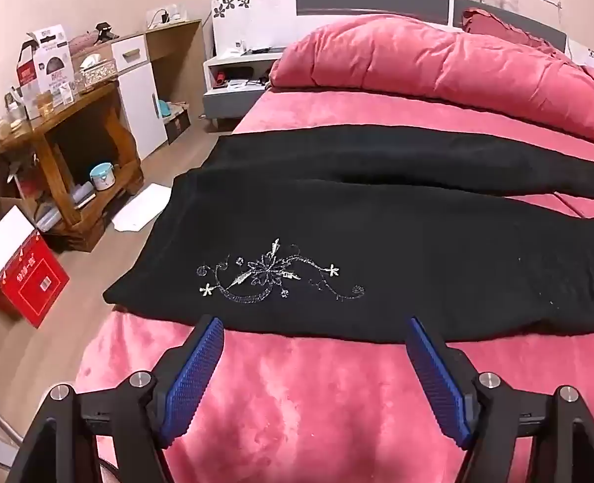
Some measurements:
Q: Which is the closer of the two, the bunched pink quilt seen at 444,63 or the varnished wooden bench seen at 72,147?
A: bunched pink quilt
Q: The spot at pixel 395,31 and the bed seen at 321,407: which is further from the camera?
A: spot at pixel 395,31
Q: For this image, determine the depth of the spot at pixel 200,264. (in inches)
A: 11.3
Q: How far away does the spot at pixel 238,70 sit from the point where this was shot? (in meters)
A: 1.664
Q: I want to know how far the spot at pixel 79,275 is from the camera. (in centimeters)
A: 92.4
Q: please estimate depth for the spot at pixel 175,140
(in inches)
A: 68.0
